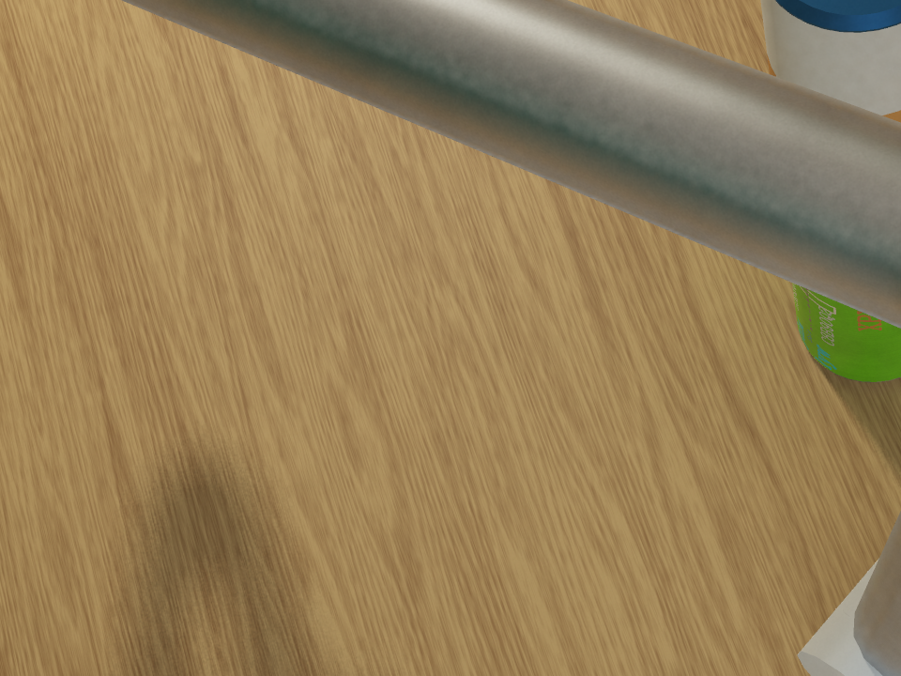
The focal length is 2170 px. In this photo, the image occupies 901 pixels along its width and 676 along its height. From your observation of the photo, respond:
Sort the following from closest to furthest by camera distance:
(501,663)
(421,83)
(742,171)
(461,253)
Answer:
1. (742,171)
2. (421,83)
3. (501,663)
4. (461,253)

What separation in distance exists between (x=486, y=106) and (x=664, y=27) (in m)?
0.631

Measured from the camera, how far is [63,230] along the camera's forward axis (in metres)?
1.185

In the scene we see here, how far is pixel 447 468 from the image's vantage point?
1084 mm

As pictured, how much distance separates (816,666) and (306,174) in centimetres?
43.7

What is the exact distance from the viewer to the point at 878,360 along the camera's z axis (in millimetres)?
1029

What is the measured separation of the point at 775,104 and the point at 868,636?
351 millimetres

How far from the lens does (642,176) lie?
0.527 meters

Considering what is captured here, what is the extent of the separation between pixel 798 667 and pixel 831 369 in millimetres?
148

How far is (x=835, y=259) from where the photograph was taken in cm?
50.1

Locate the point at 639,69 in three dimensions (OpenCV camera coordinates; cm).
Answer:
(4.6, -6.6, 53.0)

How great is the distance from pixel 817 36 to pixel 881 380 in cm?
31.4

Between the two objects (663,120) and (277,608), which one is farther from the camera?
(277,608)

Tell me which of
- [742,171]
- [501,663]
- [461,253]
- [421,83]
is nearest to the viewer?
[742,171]

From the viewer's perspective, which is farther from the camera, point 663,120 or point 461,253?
point 461,253

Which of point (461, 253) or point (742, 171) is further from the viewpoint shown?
point (461, 253)

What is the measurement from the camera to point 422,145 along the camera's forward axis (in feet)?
3.814

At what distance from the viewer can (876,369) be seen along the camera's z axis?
3.409ft

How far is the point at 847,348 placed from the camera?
40.29 inches

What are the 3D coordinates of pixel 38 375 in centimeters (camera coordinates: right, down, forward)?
(-21.9, 2.0, 115.1)

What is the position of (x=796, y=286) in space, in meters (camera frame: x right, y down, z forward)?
(0.162, -0.024, 1.012)

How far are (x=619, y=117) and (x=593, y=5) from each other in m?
0.663

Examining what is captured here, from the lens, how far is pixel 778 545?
3.394 ft
